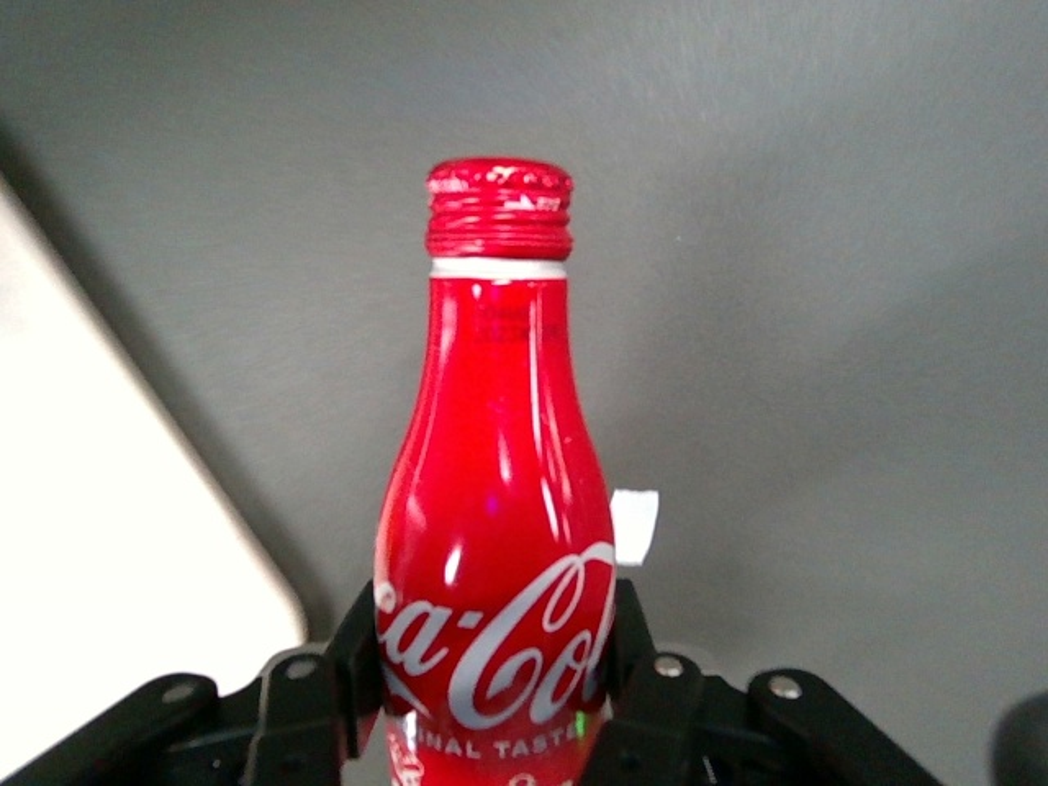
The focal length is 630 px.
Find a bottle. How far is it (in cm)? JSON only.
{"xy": [496, 544], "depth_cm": 10.6}
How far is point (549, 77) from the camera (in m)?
0.213
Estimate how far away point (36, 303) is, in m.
0.235
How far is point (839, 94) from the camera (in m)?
0.210
